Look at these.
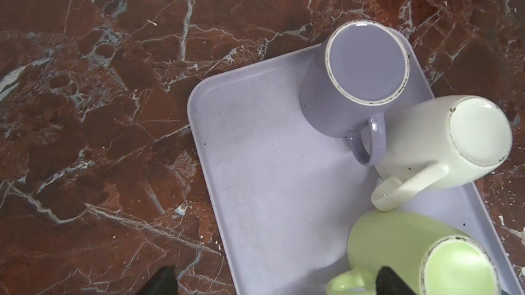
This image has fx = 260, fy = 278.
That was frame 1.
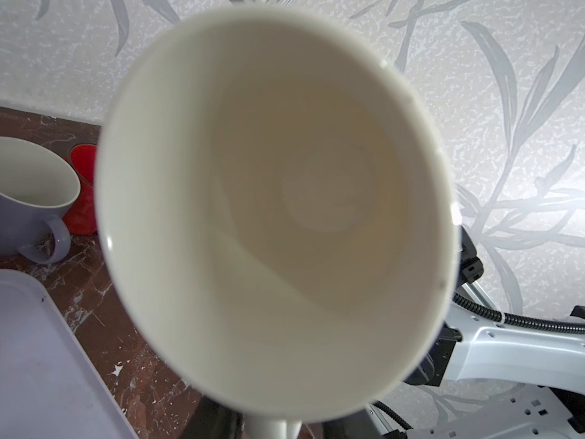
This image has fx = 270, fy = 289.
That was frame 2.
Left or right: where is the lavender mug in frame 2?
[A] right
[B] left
B
